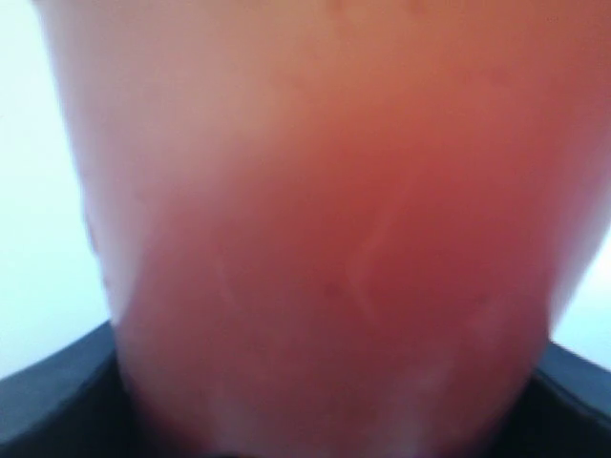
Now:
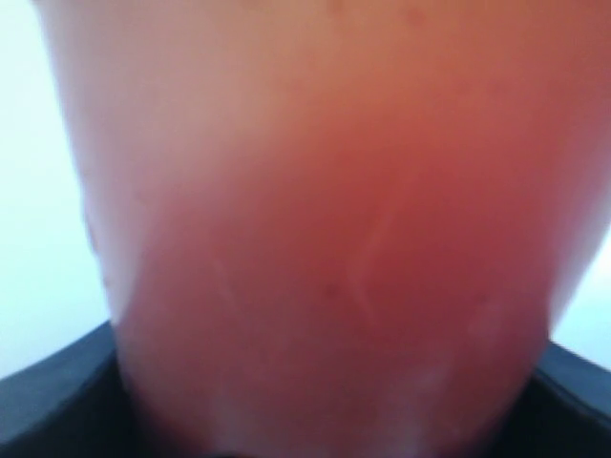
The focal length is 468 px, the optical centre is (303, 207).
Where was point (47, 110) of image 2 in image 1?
[51, 116]
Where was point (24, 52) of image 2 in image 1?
[28, 60]
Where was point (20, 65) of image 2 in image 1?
[25, 72]
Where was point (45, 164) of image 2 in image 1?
[49, 170]
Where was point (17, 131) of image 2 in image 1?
[22, 137]
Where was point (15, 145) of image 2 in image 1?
[20, 151]
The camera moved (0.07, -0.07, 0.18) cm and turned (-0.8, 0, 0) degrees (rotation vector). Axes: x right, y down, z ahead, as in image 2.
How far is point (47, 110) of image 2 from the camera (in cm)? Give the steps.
Same point in image 1: (51, 116)
Lens distortion: small
With the camera's turn undone = (51, 116) rotated by (0.8, 0, 0) degrees = (50, 109)
Disparity in x = 50 - 47 = 3 px, too small to triangulate
Estimated depth ≈ 22.2 cm
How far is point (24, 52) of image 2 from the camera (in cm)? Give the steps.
Same point in image 1: (28, 60)
Lens distortion: small
With the camera's turn undone = (28, 60) rotated by (0.8, 0, 0) degrees = (27, 53)
Disparity in x = 27 - 24 = 3 px, too small to triangulate
Estimated depth ≈ 25.0 cm
